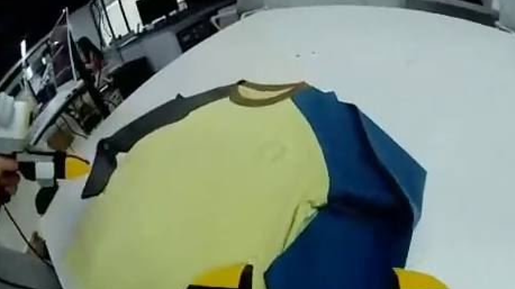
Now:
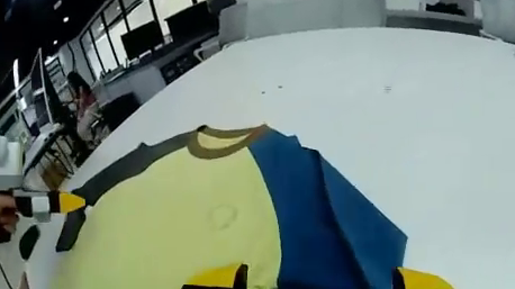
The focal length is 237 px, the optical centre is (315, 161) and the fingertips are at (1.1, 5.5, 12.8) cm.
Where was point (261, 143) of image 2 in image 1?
[303, 95]
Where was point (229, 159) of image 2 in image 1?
[274, 107]
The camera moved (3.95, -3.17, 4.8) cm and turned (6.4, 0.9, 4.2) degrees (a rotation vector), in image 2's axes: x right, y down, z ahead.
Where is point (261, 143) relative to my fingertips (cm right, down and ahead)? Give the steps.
Match in image 1: (303, 95)
Lens distortion: small
Corrected for the turn = (303, 95) rotated by (-6.4, -0.9, -4.2) degrees = (296, 124)
Shift in x = 296 − 261 = 35 px
Pixels from centre = 296 − 315 = -19 px
Depth = (focal length × move right − pixels from centre × move ahead) / shift = (237 × 3.95 − (-19) × 4.8) / 35 = (936.15 − (-91.2)) / 35 = 1027.35 / 35 = 29.4 cm
Right of the camera = (x − centre x) × depth / focal length = (261 − 315) × 29.4 / 237 = -6.7 cm
Down from the camera = (y − centre y) × depth / focal length = (143 − 161) × 29.4 / 237 = -2.2 cm
Offset = (right, down, depth) − fingertips = (-6.7, -2.2, 29.4) − (1.1, 5.5, 12.8) = (-7.8, -7.7, 16.6) cm
Between the fingers? no
